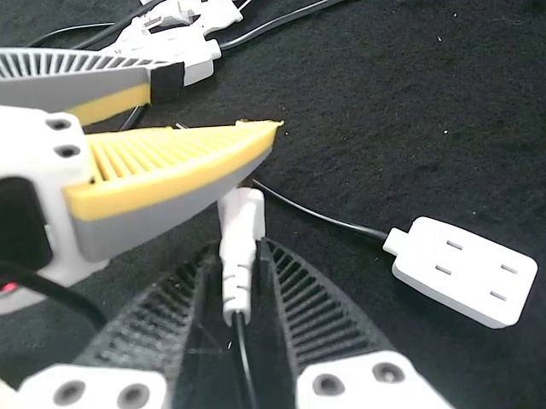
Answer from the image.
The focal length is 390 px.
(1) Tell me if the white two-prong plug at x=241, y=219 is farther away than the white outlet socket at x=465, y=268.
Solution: No.
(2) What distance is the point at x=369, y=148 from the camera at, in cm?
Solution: 20 centimetres.
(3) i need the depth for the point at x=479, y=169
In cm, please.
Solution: 19 centimetres.
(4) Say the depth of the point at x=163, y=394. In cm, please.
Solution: 7 centimetres.
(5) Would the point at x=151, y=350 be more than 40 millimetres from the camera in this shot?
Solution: Yes.
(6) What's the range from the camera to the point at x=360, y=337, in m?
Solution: 0.09 metres.
